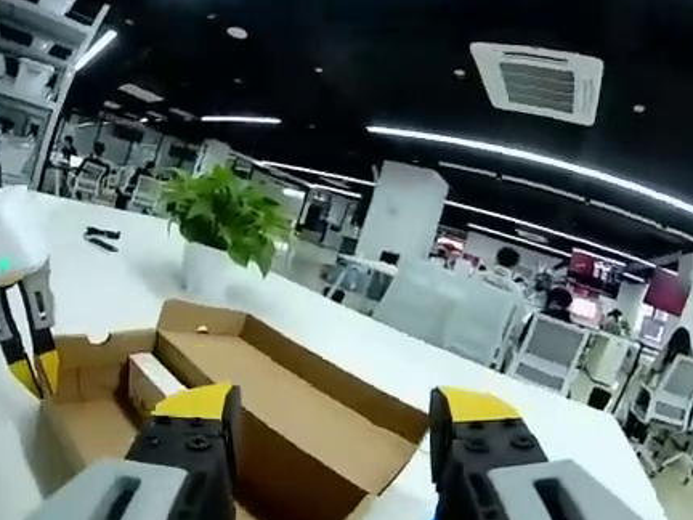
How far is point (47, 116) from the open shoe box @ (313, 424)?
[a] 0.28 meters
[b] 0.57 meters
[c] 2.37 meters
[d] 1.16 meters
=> [c] 2.37 meters
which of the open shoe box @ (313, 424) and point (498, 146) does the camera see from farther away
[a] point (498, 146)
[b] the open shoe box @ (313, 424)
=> [a] point (498, 146)
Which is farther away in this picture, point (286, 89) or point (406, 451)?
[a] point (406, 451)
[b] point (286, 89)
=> [b] point (286, 89)
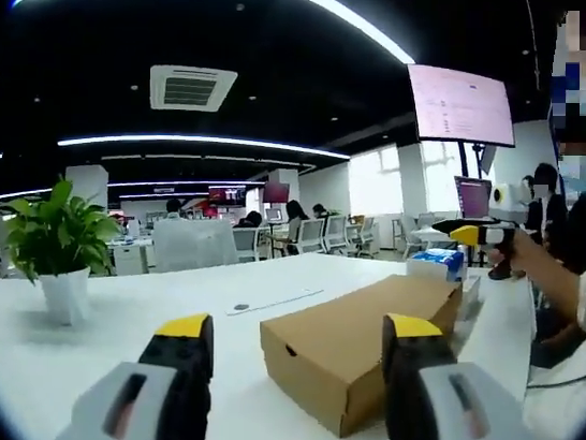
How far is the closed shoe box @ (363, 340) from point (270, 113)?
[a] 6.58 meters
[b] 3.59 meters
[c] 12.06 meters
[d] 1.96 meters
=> [b] 3.59 meters
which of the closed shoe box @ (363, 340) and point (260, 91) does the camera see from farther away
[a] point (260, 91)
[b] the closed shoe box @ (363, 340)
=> [a] point (260, 91)
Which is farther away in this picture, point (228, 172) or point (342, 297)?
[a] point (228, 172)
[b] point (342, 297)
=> [a] point (228, 172)
